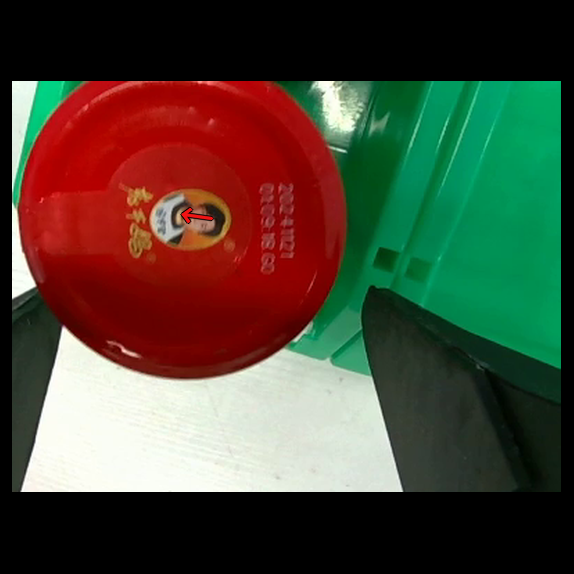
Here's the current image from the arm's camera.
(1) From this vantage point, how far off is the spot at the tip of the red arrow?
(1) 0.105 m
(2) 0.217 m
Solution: (1) 0.105 m
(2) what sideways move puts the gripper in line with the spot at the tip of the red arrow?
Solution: left 0.005 m
